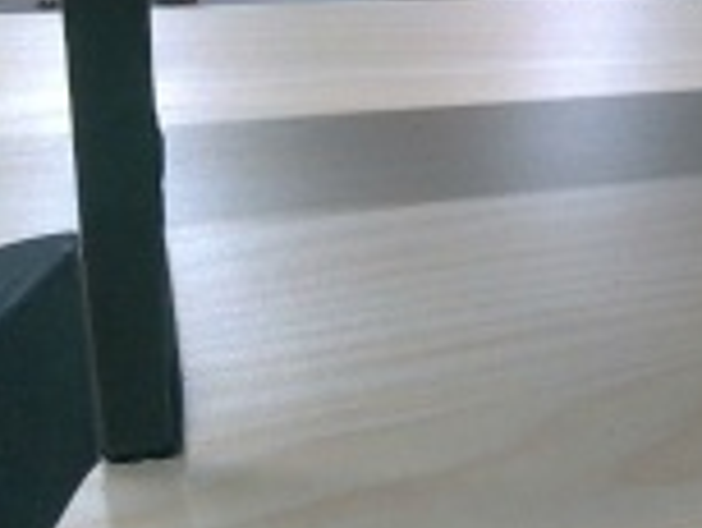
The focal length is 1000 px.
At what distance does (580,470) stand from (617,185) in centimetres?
11.2

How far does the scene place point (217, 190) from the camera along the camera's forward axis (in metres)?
0.241

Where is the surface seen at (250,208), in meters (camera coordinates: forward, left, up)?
(0.233, 0.022, 0.013)

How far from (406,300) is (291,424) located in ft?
0.144

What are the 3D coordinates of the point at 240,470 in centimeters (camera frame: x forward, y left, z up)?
(15.7, 1.6, -3.1)

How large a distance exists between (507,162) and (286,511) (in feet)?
0.446

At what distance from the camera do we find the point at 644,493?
0.501 ft

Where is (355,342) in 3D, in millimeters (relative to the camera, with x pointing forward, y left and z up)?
(188, -1, -14)

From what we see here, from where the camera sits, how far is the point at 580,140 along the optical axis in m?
0.275

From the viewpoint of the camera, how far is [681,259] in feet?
0.713

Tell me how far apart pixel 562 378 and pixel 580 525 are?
36 mm

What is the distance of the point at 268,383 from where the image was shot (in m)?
0.176

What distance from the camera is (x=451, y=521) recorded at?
0.485 feet

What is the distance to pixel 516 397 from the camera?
0.173m

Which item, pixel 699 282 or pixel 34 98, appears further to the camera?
pixel 34 98

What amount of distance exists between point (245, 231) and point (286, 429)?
0.069m

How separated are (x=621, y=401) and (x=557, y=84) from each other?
0.163m

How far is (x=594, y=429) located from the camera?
166 mm

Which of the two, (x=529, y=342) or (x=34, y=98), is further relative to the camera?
(x=34, y=98)

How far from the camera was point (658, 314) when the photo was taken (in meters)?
0.197
